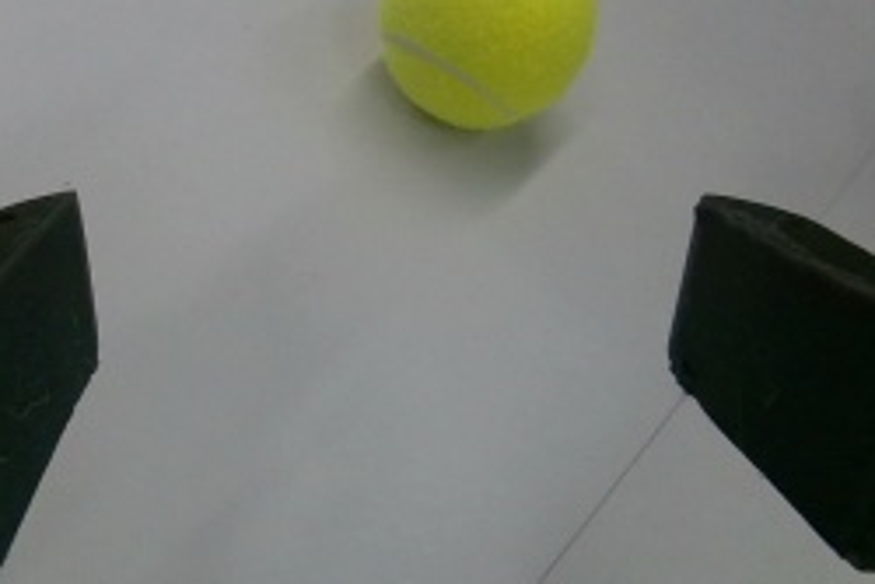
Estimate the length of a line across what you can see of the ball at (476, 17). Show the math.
True size ≈ 6.5 cm
Edge pixels: (379, 17), (596, 17)
Size in the image = 596 − 379 = 217 px
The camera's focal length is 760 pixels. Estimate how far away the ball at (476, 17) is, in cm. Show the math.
Distance from the camera = focal length × true size / size in the image = 760 × 6.5 / 217 = 22.8 cm
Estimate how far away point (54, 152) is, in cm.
22.7
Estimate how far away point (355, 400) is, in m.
0.207
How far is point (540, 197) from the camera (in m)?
0.256
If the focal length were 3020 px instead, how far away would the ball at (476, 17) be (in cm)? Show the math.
Distance from the camera = focal length × true size / size in the image = 3020 × 6.5 / 217 = 90.5 cm
